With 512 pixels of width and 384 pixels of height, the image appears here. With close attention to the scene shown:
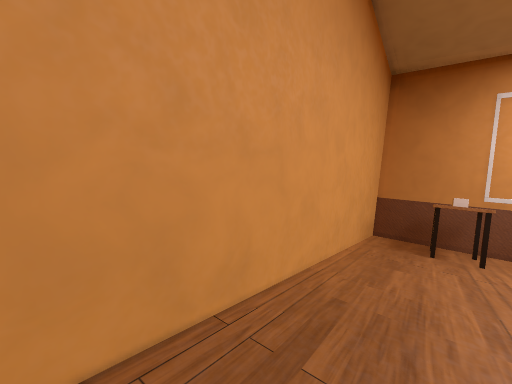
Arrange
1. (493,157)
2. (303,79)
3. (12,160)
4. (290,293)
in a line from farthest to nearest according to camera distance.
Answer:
(493,157) → (303,79) → (290,293) → (12,160)

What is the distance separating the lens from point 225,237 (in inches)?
48.03

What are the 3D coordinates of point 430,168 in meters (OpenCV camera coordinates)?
(3.165, -0.426, 4.198)

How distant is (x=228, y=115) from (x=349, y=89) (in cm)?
204.6

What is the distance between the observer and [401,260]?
112.18 inches

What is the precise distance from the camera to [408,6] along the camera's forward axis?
3005 millimetres

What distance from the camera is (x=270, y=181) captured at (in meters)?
1.511

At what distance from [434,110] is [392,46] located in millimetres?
1414

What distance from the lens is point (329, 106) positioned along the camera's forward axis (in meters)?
2.193

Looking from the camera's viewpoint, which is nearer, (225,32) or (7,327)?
(7,327)

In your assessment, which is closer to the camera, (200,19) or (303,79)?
(200,19)

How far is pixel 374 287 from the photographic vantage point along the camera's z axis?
72.90 inches

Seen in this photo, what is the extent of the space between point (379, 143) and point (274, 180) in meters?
3.633

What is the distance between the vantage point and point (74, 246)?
0.695 meters

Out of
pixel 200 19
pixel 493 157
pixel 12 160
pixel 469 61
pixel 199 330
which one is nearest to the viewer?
pixel 12 160

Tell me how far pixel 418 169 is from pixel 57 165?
5127mm

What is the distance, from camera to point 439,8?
2.983 meters

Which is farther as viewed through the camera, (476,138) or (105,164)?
(476,138)

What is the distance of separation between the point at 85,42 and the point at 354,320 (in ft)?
5.554

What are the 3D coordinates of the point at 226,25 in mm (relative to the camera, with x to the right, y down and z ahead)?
(-138, -781, 1085)

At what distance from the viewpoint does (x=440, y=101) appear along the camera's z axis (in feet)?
13.663

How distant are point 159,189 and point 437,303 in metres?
2.030

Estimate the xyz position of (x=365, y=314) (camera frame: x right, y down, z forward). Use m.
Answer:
(0.660, 0.739, 1.395)
